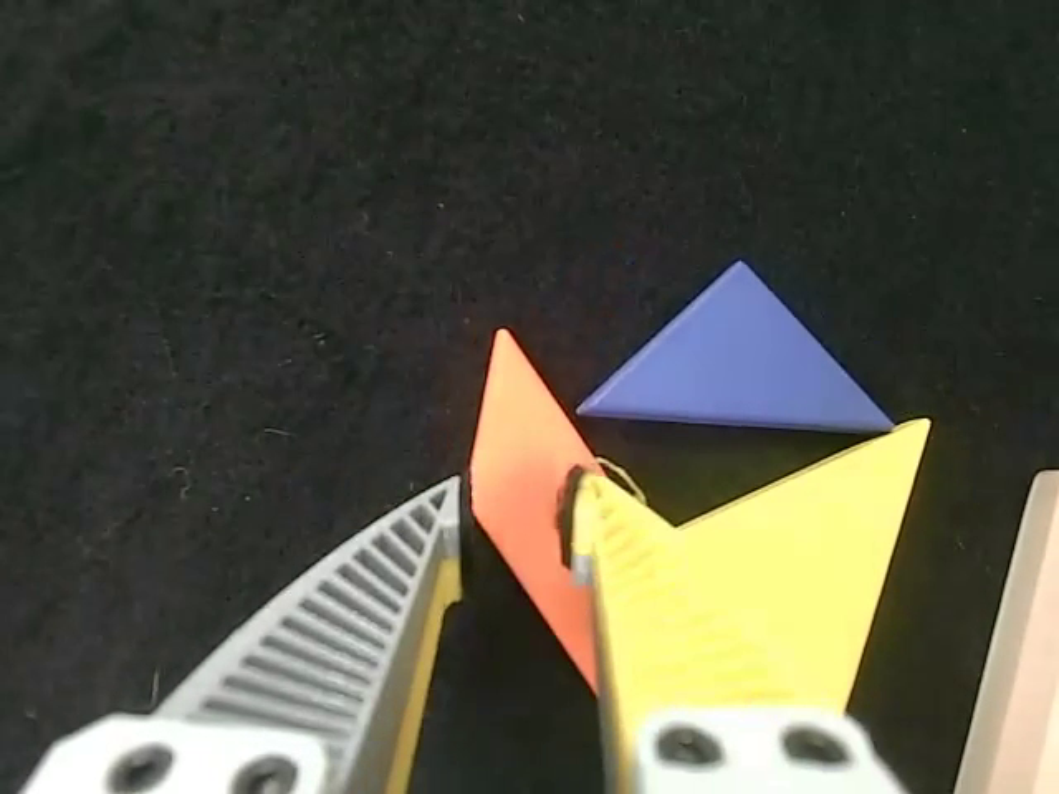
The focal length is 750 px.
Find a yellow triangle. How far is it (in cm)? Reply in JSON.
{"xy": [796, 553], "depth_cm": 15.6}
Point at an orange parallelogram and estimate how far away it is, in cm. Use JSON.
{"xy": [527, 445], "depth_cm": 15.7}
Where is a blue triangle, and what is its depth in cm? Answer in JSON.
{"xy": [733, 363], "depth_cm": 16.0}
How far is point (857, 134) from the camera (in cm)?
18.4
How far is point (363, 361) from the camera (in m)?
0.16
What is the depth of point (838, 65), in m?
0.19
